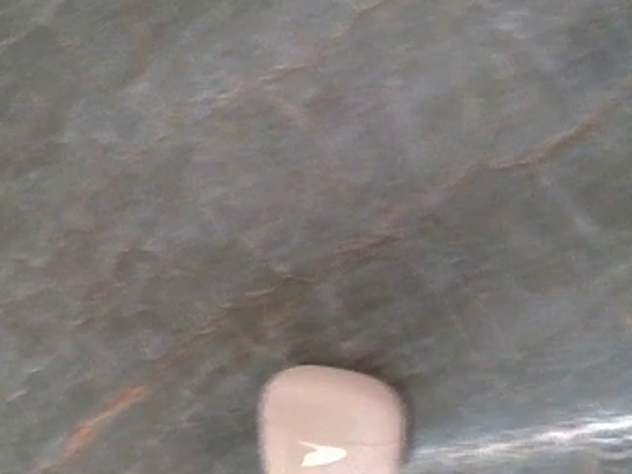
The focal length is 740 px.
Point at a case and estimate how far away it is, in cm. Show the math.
Location: (331, 437)
Opposite edges: (257, 425), (404, 450)
Size in pixels = √((404 - 257)² + (450 - 425)²) = 149 px
Physical size ≈ 4.7 cm
Depth = focal length · physical size / size in pixels = 740 · 4.7 / 149 = 23.3 cm
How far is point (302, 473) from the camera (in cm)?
23.0
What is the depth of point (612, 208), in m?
0.189
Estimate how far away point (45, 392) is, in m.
0.284
